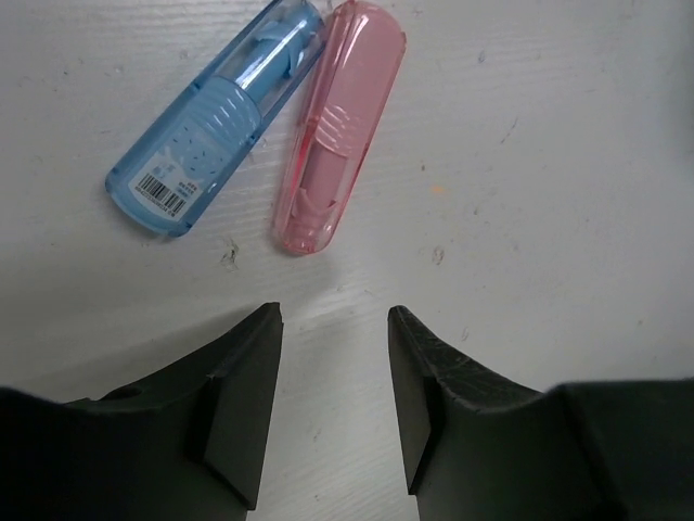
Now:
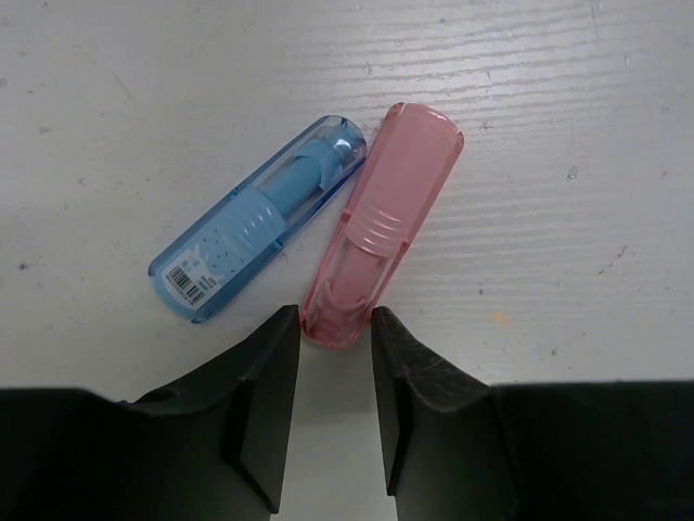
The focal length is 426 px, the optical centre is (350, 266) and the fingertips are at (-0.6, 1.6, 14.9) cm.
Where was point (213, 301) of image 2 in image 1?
[193, 208]
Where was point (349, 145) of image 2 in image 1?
[311, 28]
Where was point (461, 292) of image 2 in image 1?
[408, 170]
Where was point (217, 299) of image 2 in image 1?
[197, 205]
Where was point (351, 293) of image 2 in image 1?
[324, 197]
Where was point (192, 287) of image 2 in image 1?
[171, 195]
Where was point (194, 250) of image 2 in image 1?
[165, 153]
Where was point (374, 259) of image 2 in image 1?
[342, 160]
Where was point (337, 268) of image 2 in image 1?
[309, 173]
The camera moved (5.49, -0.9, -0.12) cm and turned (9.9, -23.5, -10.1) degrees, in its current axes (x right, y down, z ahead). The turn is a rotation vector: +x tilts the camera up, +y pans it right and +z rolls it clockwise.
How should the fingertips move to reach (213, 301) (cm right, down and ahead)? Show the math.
In image 1: (193, 208)
Lens distortion: small
Without the rotation = (193, 208) rotated by (-9.9, 23.5, 10.1) degrees = (380, 274)
Shift in x = 380 − 213 = 167 px
Pixels from centre = 380 − 350 = 30 px
Depth = (focal length × move right − pixels from centre × move ahead) ÷ shift = (426 × 5.49 − 30 × (-0.12)) ÷ 167 = (2338.74 − (-3.6)) ÷ 167 = 2342.34 ÷ 167 = 14.0 cm
Right of the camera = (x − centre x) × depth ÷ focal length = (213 − 350) × 14.0 ÷ 426 = -4.5 cm
Down from the camera = (y − centre y) × depth ÷ focal length = (301 − 266) × 14.0 ÷ 426 = 1.2 cm
Offset = (right, down, depth) − fingertips = (-4.5, 1.2, 14.0) − (-0.6, 1.6, 14.9) = (-3.9, -0.4, -0.9) cm
If I closed now, would that point be between the fingertips? maybe
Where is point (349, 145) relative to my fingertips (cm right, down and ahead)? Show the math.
In image 1: (311, 28)
Lens distortion: small
Without the rotation = (311, 28) rotated by (-9.9, 23.5, 10.1) degrees = (523, 118)
Shift in x = 523 − 349 = 174 px
Pixels from centre = 523 − 350 = 173 px
Depth = (focal length × move right − pixels from centre × move ahead) ÷ shift = (426 × 5.49 − 173 × (-0.12)) ÷ 174 = (2338.74 − (-20.76)) ÷ 174 = 2359.5 ÷ 174 = 13.6 cm
Right of the camera = (x − centre x) × depth ÷ focal length = (349 − 350) × 13.6 ÷ 426 = 0.0 cm
Down from the camera = (y − centre y) × depth ÷ focal length = (145 − 266) × 13.6 ÷ 426 = -3.9 cm
Offset = (right, down, depth) − fingertips = (0.0, -3.9, 13.6) − (-0.6, 1.6, 14.9) = (0.6, -5.5, -1.3) cm
If I closed now, would that point be between the fingertips? no
